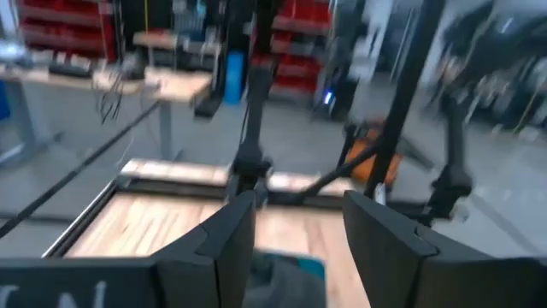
Depth comparison between the point at 530,91 and the point at 363,278: which is farther?
Answer: point at 530,91
For this image, determine the depth of the point at 263,293. Answer in centimeters. A rough figure will do. Just the number.
Answer: 43
I'm wondering how far the point at 263,293 is from the point at 325,182. Answer in centimeters. A rough figure will do. Just the number.
Answer: 42
What's the distance from my viewpoint to the point at 115,130, in centimeters? A rough figure will do. Just the number.
Answer: 284
Distance of the point at 325,182 from the lens, in centimeters? A rough figure will do. Just the number.
Answer: 79
I'd like to know how much farther the point at 297,37 is than the point at 224,237 from where the camera is. Answer in centimeters. A rough figure will do. Just the number.
Answer: 343
